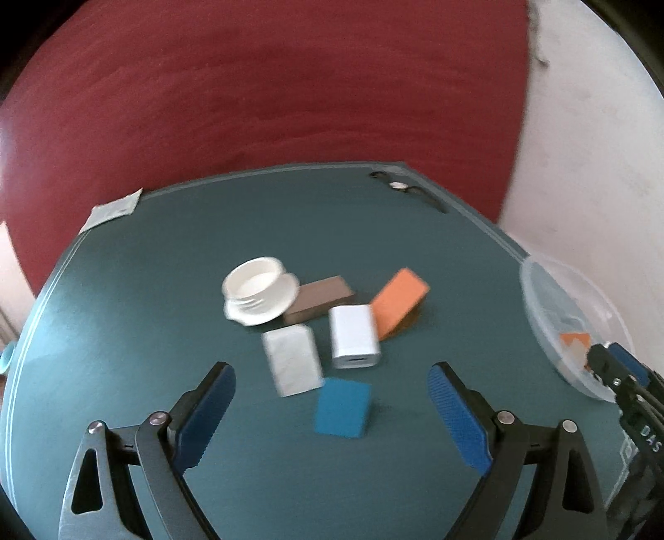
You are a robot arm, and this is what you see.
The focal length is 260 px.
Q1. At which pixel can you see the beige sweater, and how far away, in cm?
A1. I can't spot any beige sweater.

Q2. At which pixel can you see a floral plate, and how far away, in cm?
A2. I'd need a view that shows the floral plate, and this one doesn't.

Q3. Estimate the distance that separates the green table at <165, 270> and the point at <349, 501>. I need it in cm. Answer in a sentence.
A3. It's about 28.0cm.

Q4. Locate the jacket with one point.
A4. No jacket in view, so I can't say.

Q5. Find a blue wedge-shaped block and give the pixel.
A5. <342, 407>

